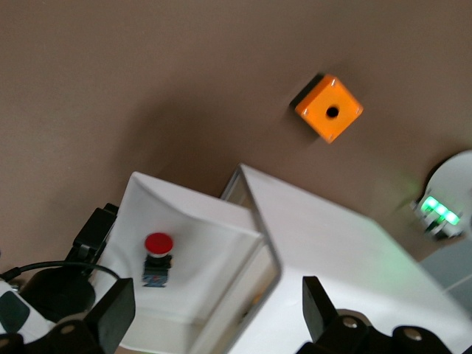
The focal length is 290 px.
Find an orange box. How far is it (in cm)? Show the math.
Location: (325, 103)
Opposite edges: (307, 85), (347, 126)
Size in the image = √((347 - 307)² + (126 - 85)²) = 57 px
True size ≈ 9.4 cm
Distance from the camera = focal length · true size / size in the image = 290 · 9.4 / 57 = 47.8 cm
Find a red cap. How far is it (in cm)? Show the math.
Location: (159, 243)
Opposite edges: (144, 244), (172, 244)
Size in the image = 172 - 144 = 28 px
True size ≈ 3.8 cm
Distance from the camera = focal length · true size / size in the image = 290 · 3.8 / 28 = 39.4 cm
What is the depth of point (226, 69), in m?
0.458
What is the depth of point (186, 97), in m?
0.470
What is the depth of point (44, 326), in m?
0.306
